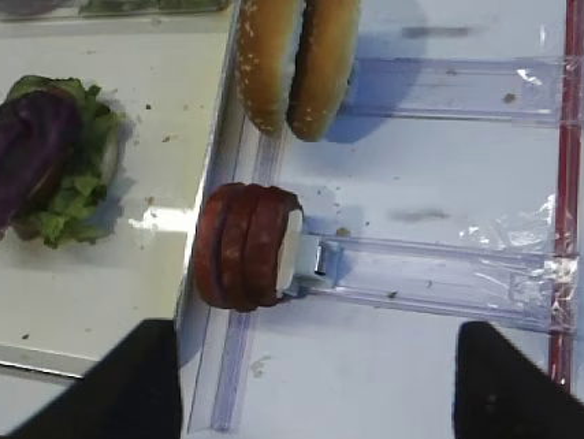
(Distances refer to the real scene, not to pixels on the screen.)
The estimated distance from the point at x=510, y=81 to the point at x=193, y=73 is 0.19 m.
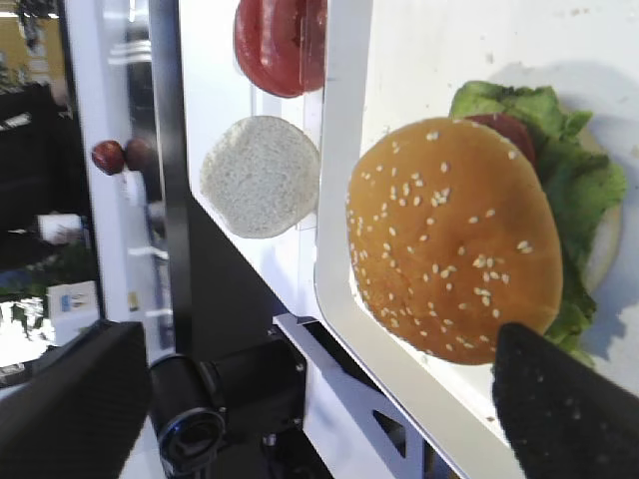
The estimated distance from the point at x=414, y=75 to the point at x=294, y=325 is 0.37 m.
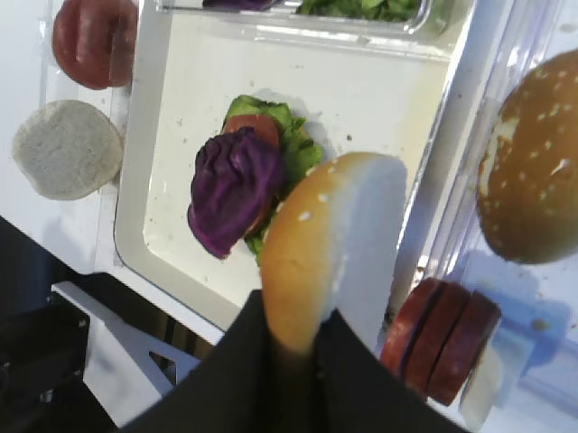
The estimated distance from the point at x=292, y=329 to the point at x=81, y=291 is 0.57 m.
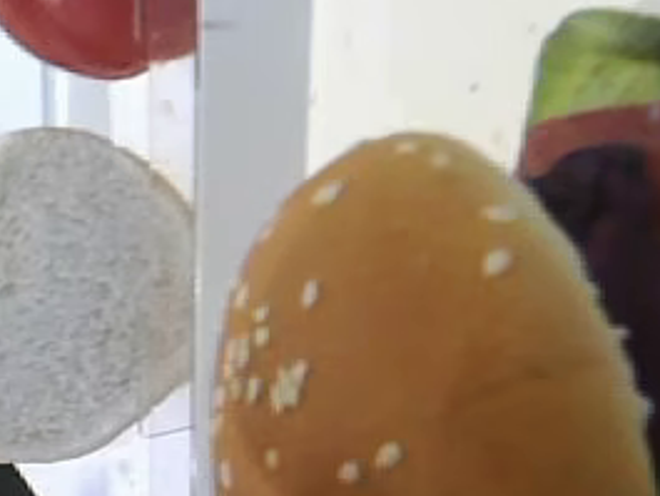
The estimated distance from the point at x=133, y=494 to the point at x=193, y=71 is 0.19 m.
